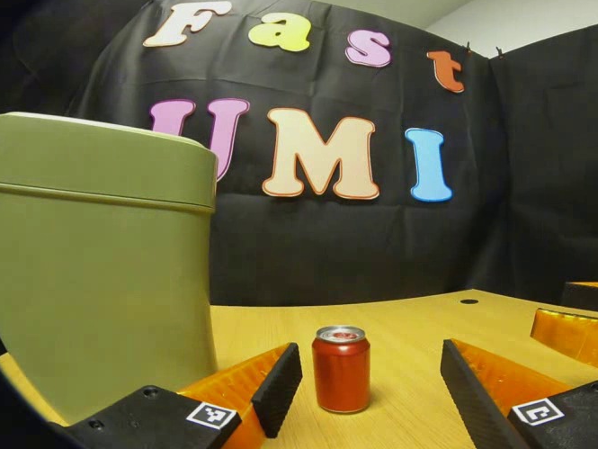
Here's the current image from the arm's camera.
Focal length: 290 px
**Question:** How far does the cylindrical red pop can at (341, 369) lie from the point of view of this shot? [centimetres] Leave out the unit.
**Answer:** 25.5

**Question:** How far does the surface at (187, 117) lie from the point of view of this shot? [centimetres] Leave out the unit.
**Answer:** 72.3

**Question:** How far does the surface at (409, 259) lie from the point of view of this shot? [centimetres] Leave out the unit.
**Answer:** 81.8

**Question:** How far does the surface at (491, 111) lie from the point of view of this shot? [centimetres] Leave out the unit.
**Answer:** 90.7

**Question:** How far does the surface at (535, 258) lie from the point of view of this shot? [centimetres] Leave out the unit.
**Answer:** 70.3

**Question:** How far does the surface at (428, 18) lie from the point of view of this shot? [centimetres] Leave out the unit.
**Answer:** 166.1

